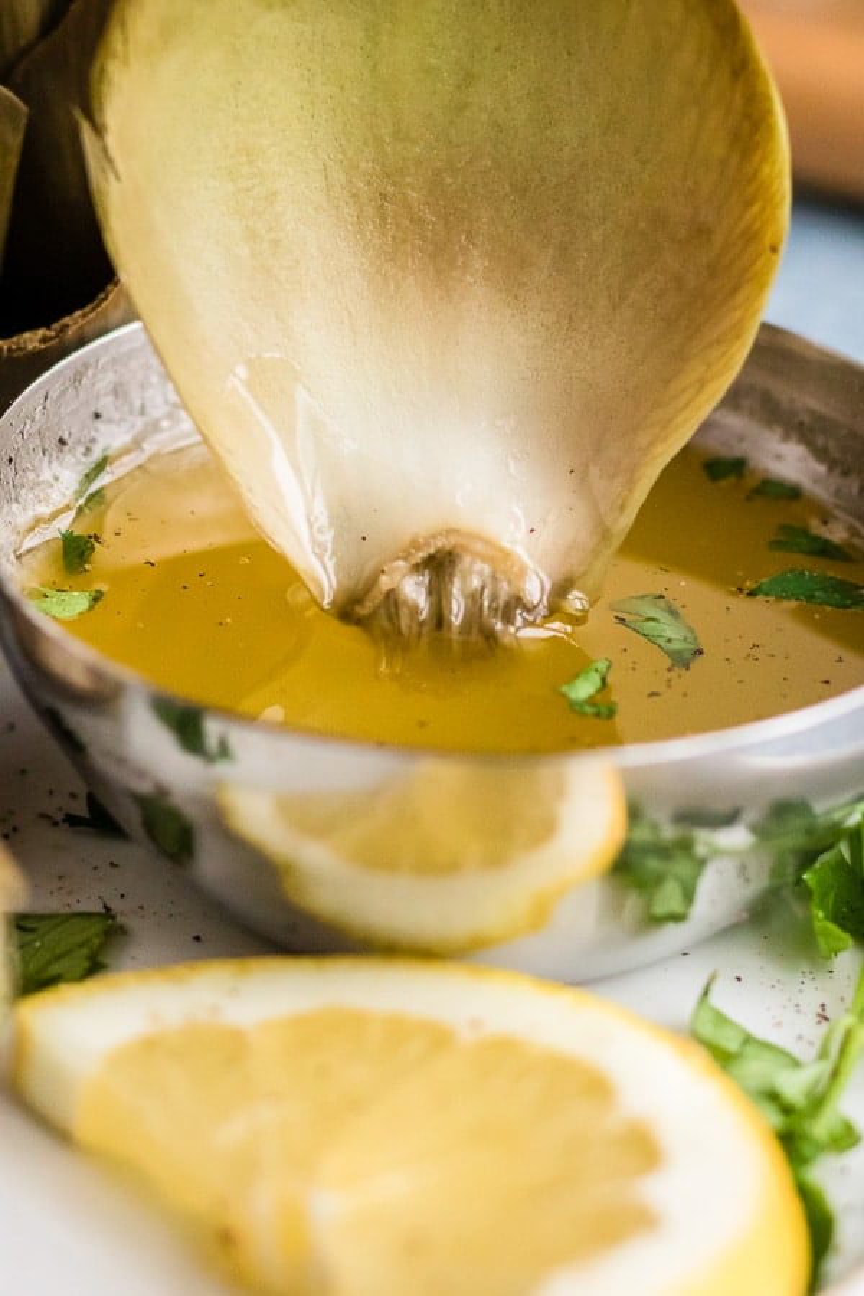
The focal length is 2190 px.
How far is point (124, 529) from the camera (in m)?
0.293
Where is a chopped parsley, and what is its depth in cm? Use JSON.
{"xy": [61, 946], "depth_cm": 24.2}
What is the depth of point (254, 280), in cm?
27.4
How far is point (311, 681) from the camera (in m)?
0.262
